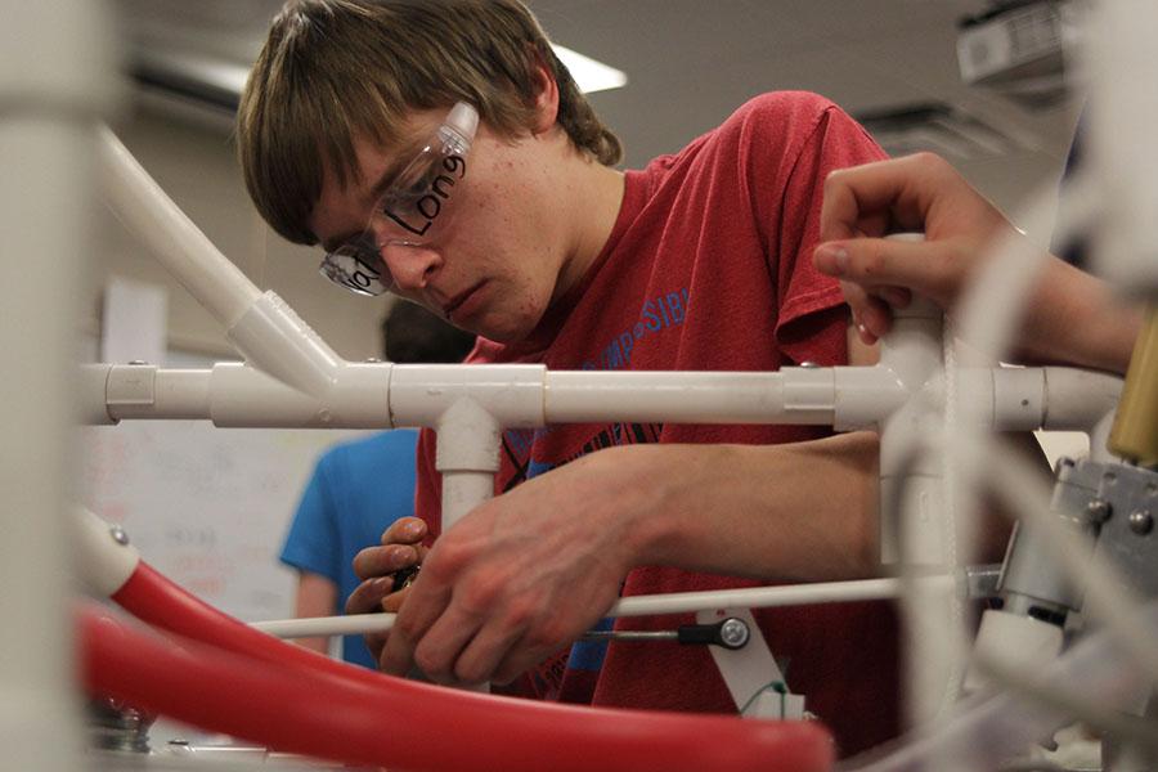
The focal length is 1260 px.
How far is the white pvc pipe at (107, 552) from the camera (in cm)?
55.4
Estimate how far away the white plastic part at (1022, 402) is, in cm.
72.4
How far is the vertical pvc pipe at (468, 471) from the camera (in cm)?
82.1
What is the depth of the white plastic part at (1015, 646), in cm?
48.0
